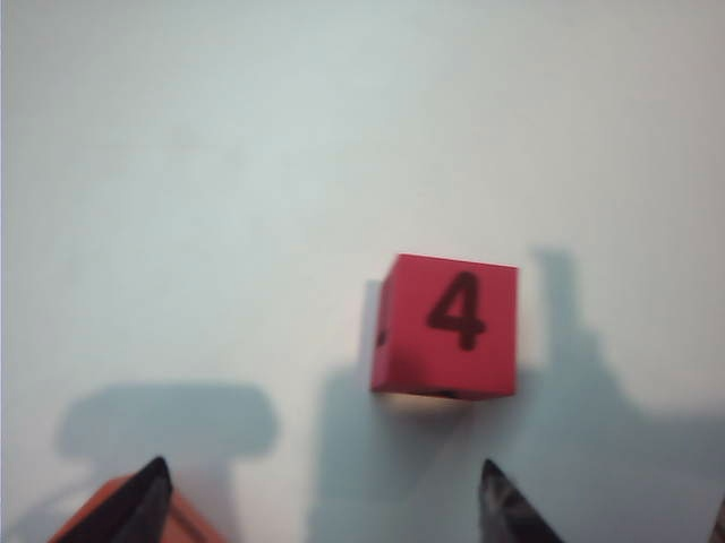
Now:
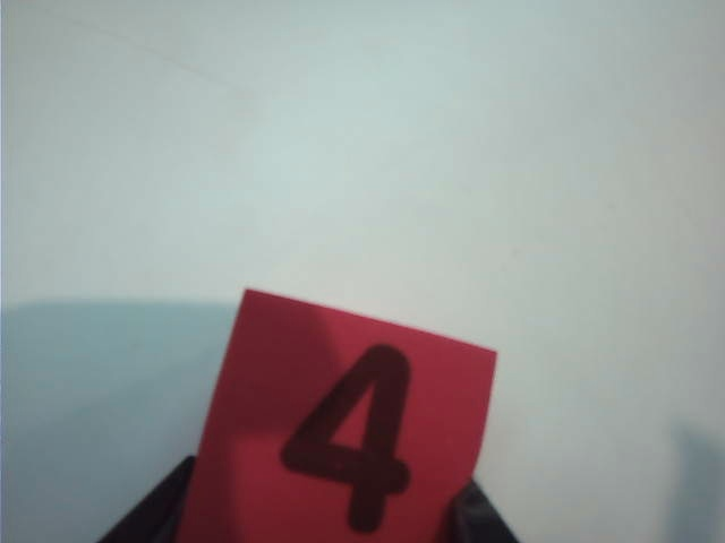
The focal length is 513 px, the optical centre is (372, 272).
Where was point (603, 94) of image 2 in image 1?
[444, 66]
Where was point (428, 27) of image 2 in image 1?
[320, 68]
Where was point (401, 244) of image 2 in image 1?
[354, 205]
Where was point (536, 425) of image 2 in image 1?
hidden
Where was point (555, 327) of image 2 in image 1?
[462, 218]
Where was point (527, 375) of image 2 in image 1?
[454, 251]
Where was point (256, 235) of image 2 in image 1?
[270, 232]
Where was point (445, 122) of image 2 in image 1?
[353, 123]
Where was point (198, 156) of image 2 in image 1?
[219, 200]
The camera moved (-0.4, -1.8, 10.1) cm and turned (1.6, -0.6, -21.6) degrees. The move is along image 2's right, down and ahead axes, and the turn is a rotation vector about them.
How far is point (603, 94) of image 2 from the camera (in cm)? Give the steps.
Match in image 1: (444, 66)
Lens distortion: small
With the camera's turn undone = (444, 66) rotated by (-1.6, 0.6, 21.6) degrees = (516, 123)
Shift in x = 516 - 603 = -87 px
Pixels from centre = 516 - 372 = 144 px
Depth = (focal length * move right - pixels from centre * move ahead) / shift = (513 * (-0.4) - 144 * 10.1) / (-87) = (-205.2 - 1454.4) / (-87) = -1659.6 / (-87) = 19.1 cm
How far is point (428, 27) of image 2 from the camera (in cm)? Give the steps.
Match in image 1: (320, 68)
Lens distortion: small
With the camera's turn undone = (320, 68) rotated by (-1.6, 0.6, 21.6) degrees = (401, 80)
Shift in y = 80 - 27 = 53 px
Pixels from centre = 80 - 272 = -192 px
Depth = (focal length * move down - pixels from centre * move ahead) / shift = (513 * (-1.8) - (-192) * 10.1) / 53 = (-923.4 - (-1939.2)) / 53 = 1015.8 / 53 = 19.2 cm
